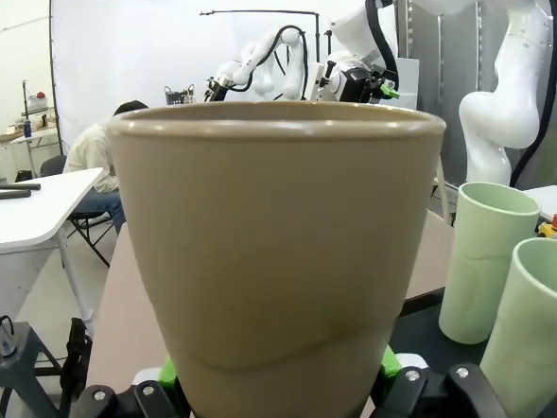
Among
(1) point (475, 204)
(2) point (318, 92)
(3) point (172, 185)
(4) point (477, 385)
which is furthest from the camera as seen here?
(2) point (318, 92)

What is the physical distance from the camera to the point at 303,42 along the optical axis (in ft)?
6.068

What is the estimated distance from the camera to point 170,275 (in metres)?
0.064

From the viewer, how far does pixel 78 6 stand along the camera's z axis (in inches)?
88.35

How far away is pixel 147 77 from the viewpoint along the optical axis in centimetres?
269.6

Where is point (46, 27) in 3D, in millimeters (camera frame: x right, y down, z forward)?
(-3156, -2474, 3416)

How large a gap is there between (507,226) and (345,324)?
249 mm

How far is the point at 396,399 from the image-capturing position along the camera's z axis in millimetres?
82

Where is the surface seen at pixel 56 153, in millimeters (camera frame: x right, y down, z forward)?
(-2284, -577, 2977)

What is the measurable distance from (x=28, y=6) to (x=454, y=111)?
5664mm

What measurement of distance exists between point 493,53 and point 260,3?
234.0 cm

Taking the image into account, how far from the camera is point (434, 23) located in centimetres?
325.5

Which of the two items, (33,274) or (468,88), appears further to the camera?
(468,88)

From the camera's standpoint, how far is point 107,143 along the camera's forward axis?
1810mm

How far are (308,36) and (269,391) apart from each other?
2.700 m

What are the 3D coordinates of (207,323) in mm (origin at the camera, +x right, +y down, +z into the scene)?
(-14, 23, 66)

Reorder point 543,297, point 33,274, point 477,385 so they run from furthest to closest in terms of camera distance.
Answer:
point 33,274
point 543,297
point 477,385

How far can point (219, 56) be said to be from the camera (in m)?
2.937

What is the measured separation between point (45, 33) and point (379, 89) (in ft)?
16.135

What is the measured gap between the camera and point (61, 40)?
2.268 metres

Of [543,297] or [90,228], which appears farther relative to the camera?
[90,228]

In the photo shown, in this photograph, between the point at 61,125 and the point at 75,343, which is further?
the point at 61,125

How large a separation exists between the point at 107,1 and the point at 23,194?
2430 mm
